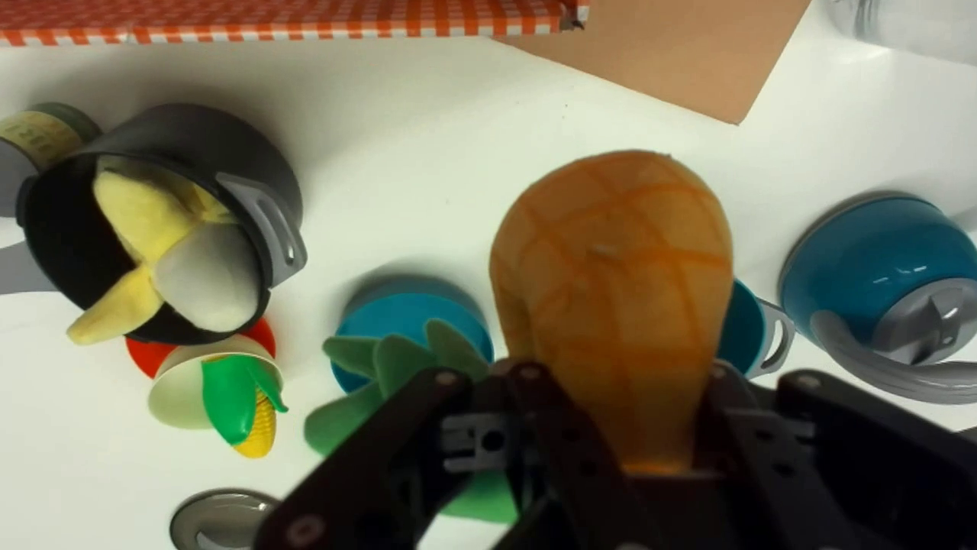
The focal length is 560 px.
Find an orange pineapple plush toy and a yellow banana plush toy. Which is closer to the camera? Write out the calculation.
Orange pineapple plush toy: at (612, 266), depth ≈ 12.3 cm
Yellow banana plush toy: at (178, 231), depth ≈ 27.8 cm
Depths: 12.3 < 27.8
Closer to the camera: orange pineapple plush toy
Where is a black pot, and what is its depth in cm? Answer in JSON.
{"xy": [188, 138], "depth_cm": 26.9}
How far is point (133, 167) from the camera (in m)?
0.271
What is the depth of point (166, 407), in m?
0.364
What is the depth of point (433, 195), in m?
0.361
